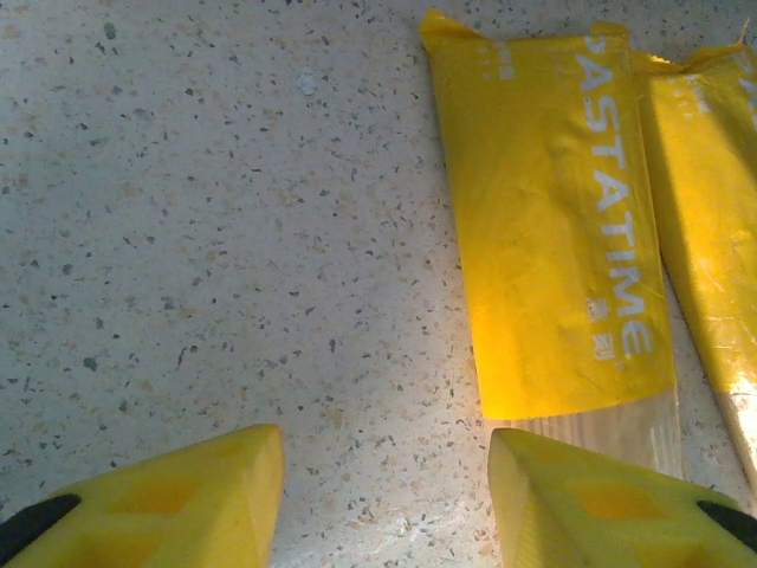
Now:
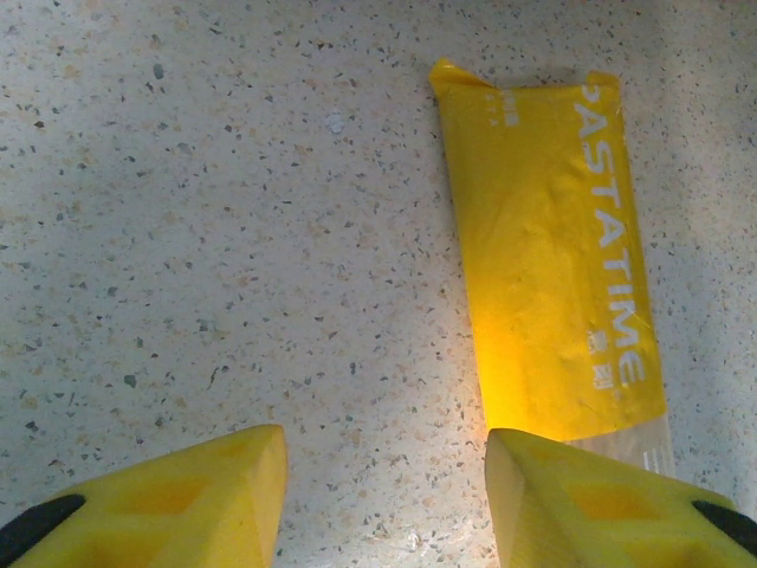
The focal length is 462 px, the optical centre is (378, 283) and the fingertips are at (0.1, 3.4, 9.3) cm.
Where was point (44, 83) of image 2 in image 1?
out of view
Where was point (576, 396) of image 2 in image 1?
[575, 367]
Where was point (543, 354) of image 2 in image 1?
[539, 323]
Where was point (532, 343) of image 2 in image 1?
[528, 312]
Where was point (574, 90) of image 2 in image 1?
[575, 41]
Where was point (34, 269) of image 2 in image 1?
out of view
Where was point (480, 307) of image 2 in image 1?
[472, 274]
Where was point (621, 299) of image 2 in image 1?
[622, 266]
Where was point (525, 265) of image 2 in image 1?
[521, 228]
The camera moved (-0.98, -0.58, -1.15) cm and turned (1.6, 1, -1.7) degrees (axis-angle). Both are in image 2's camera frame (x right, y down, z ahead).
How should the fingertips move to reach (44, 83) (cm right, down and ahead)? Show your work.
Same point in image 1: out of view, so can't triangulate
Depth ≈ 14.7 cm
Right of the camera ≈ -10.8 cm
Down from the camera ≈ -6.4 cm
From the fingertips = (right, down, depth) − fingertips = (-10.8, -6.4, 14.7) − (0.1, 3.4, 9.3) = (-10.9, -9.8, 5.4) cm
Between the fingers? no
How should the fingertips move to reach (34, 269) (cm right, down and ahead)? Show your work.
Same point in image 1: out of view, so can't triangulate
Depth ≈ 13.9 cm
Right of the camera ≈ -10.5 cm
Down from the camera ≈ -0.4 cm
From the fingertips = (right, down, depth) − fingertips = (-10.5, -0.4, 13.9) − (0.1, 3.4, 9.3) = (-10.6, -3.8, 4.6) cm
Between the fingers? no
